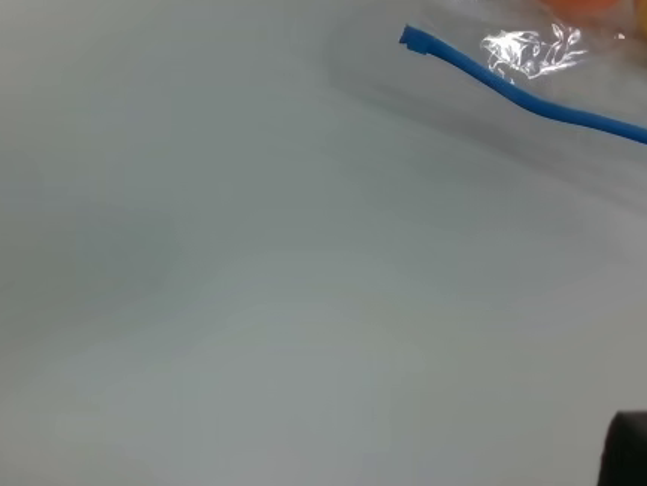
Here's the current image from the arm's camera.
Q1. Any zip strip in view? Yes or no?
A1. yes

